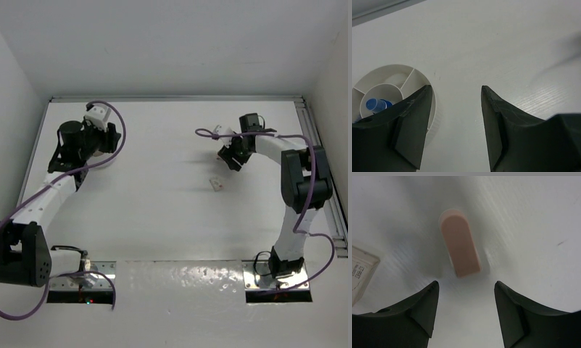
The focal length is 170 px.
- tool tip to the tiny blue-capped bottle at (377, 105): 106mm
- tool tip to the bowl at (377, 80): 196mm
